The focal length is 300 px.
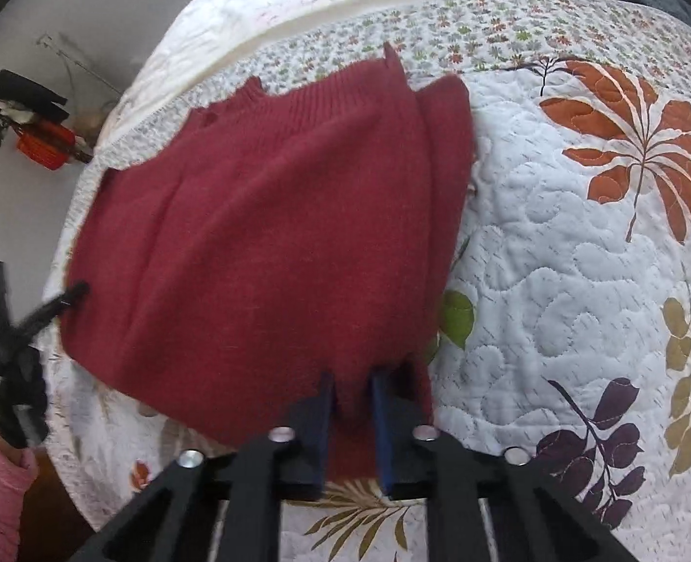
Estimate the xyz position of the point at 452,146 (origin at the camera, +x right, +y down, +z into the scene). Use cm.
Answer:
(6.0, -7.7, 15.1)

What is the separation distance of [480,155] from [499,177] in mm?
22

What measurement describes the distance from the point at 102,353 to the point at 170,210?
0.491ft

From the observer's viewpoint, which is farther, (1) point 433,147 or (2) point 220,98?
(2) point 220,98

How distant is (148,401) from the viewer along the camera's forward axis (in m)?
0.171

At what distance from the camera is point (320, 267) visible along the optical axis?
148 mm

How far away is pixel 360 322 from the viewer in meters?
0.129

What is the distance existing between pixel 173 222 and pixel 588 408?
30.4 cm

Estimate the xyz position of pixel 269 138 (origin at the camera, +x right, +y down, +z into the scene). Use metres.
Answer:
(-0.059, -0.111, 0.210)

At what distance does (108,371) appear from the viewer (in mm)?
195

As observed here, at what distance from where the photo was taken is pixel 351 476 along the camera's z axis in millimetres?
128

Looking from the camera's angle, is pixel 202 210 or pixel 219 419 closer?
pixel 219 419

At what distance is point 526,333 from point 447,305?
0.044 m

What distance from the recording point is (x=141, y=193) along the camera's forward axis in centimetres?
28.3

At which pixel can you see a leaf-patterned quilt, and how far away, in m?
(573, 269), 0.118 m

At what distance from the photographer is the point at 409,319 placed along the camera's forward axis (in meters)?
0.128

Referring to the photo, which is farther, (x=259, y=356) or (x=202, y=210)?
(x=202, y=210)

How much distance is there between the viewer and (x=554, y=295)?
11.9cm
